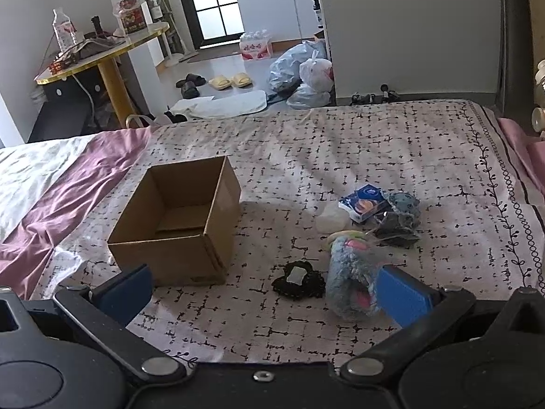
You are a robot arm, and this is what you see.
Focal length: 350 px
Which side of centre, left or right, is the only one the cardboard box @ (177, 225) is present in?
left
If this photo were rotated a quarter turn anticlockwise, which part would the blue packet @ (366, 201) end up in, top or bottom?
top
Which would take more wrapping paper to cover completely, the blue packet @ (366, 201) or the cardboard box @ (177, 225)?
the cardboard box
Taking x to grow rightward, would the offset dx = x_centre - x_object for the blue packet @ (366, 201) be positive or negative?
negative
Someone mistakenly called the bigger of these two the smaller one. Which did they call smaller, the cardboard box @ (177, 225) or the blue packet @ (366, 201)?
the cardboard box
